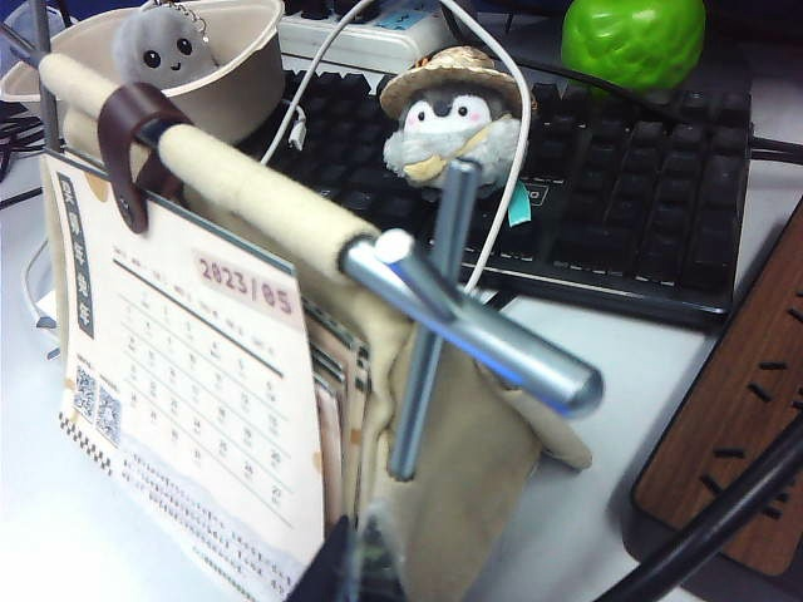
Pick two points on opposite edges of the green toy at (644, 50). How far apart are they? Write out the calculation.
Real span ≈ 7.8 cm
Edges: (561, 50), (701, 50)
Apparent span = 701 − 561 = 140 px
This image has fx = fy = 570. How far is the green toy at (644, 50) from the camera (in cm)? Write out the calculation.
Distance from the camera = focal length × real span / apparent span = 570 × 7.8 / 140 = 31.8 cm
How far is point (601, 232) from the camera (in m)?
0.256
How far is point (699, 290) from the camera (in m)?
0.241
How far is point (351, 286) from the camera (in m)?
0.107
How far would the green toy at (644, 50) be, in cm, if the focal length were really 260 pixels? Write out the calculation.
Distance from the camera = focal length × real span / apparent span = 260 × 7.8 / 140 = 14.5 cm
